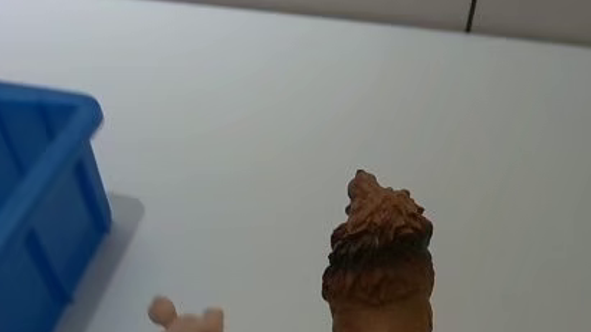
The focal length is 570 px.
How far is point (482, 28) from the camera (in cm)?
50.0
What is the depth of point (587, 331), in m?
0.284
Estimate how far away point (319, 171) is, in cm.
35.5
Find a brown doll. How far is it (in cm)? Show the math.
Location: (374, 308)
Opposite edges: (332, 324), (431, 327)
Span in the image = √((431 − 332)² + (327 − 324)²) = 99 px
True span ≈ 2.8 cm
Distance = focal length × true span ÷ span in the image = 570 × 2.8 ÷ 99 = 16.1 cm
